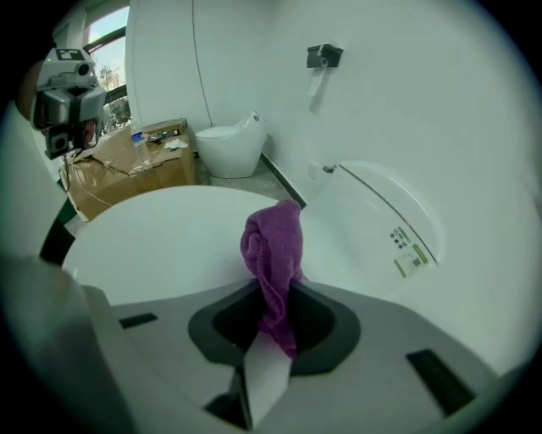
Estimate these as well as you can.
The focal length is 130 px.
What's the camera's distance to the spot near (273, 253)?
0.096m

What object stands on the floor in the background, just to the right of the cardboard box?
It is a white toilet.

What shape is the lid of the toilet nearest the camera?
It is a broad, flat shape with a rounded edge.

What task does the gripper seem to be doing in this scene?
Wiping down a toilet

